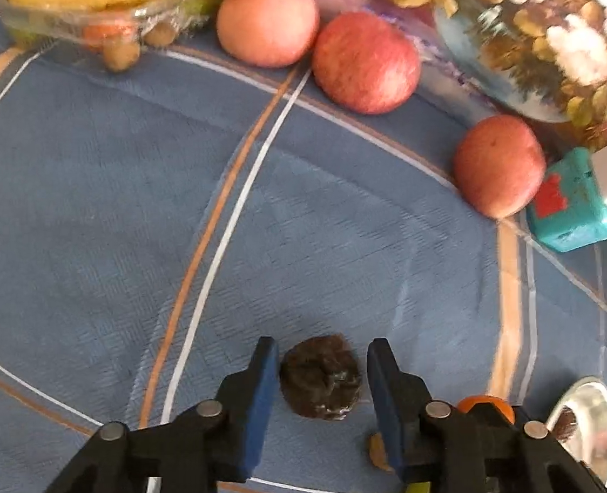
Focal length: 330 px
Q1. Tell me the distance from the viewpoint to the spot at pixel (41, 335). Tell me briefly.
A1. The spot at pixel (41, 335) sits about 11.7 cm away.

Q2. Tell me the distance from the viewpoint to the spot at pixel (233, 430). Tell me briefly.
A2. The spot at pixel (233, 430) sits about 7.3 cm away.

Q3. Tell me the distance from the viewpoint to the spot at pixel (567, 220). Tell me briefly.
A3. The spot at pixel (567, 220) sits about 23.0 cm away.

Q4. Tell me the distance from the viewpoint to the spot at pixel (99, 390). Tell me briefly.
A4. The spot at pixel (99, 390) sits about 12.0 cm away.

